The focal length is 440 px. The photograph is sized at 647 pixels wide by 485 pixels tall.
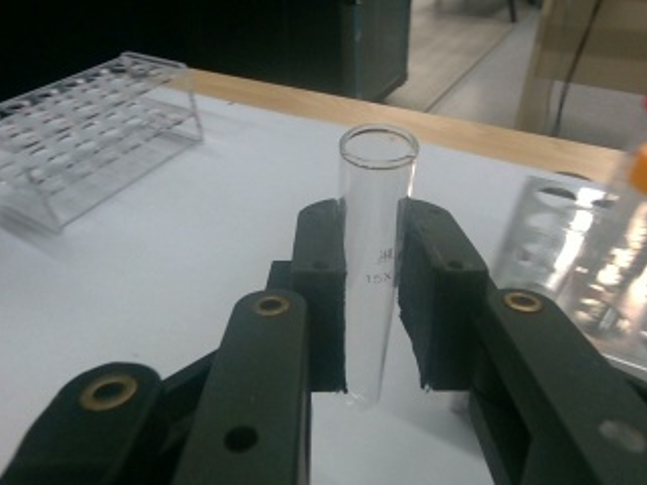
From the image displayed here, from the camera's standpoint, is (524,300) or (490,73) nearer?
(524,300)

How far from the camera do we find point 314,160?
387 mm

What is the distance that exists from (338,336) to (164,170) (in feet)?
1.136

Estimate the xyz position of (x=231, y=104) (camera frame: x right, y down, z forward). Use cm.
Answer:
(-10.1, -15.3, 49.0)

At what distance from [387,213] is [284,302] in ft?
0.095

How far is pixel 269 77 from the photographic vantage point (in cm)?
145.1

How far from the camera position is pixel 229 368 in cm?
5.9

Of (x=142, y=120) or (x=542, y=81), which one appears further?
(x=542, y=81)

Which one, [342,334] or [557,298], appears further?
[557,298]

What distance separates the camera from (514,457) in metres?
0.066

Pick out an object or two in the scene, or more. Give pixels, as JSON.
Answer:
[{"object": "glass tube", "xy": [375, 259]}]

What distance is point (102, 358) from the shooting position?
244 mm

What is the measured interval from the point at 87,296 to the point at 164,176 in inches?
5.30

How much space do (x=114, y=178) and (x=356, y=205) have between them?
1.123 ft

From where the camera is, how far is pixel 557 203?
0.665 ft

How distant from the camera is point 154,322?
26.1cm

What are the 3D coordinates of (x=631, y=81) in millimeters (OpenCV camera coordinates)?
(863, -450, 1190)

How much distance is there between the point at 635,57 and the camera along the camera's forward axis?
1.151m
